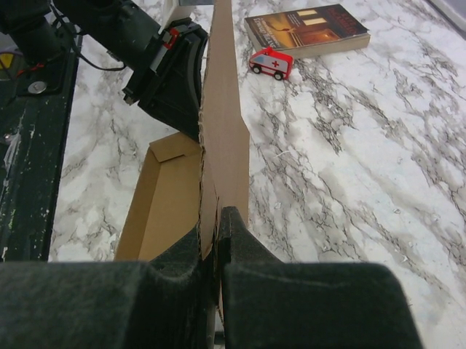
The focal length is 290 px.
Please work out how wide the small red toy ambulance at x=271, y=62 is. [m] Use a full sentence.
The breadth of the small red toy ambulance at x=271, y=62 is about 0.038 m.
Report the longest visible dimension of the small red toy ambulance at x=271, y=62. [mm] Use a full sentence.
The longest side of the small red toy ambulance at x=271, y=62 is approximately 66 mm.
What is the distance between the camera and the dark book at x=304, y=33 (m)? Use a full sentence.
From the viewpoint of this photo, the dark book at x=304, y=33 is 0.509 m away.
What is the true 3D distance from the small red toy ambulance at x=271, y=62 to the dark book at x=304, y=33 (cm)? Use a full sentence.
The real-world distance between the small red toy ambulance at x=271, y=62 and the dark book at x=304, y=33 is approximately 11.4 cm.
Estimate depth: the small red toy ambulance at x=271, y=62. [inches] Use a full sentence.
The camera sees the small red toy ambulance at x=271, y=62 at a depth of 17.9 in.
